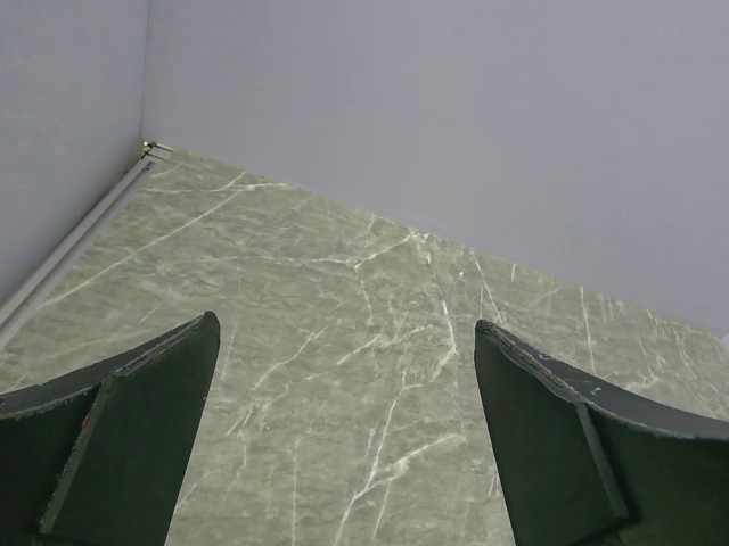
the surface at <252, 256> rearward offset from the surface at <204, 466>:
209mm
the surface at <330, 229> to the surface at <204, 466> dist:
407mm
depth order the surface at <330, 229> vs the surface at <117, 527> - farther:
the surface at <330, 229>
